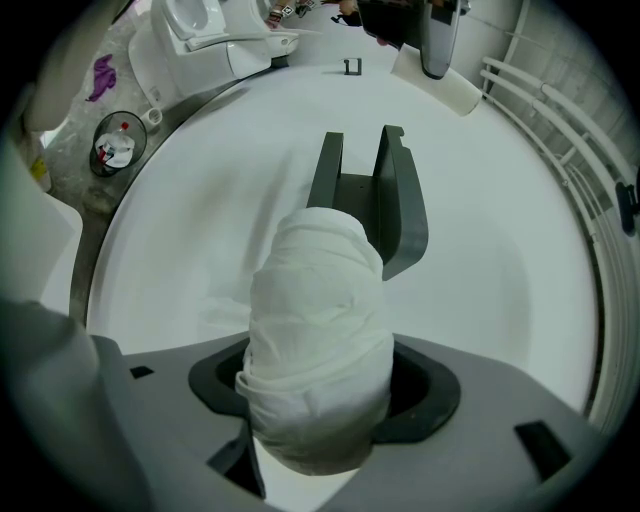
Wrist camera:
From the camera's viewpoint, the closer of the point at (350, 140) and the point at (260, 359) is the point at (260, 359).
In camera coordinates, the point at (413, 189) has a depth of 105 millimetres.
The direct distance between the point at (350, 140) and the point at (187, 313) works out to 424 millimetres.
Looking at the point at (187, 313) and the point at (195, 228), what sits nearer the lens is the point at (187, 313).
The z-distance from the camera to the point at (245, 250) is 199 millimetres.
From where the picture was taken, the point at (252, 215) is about 219 millimetres away.
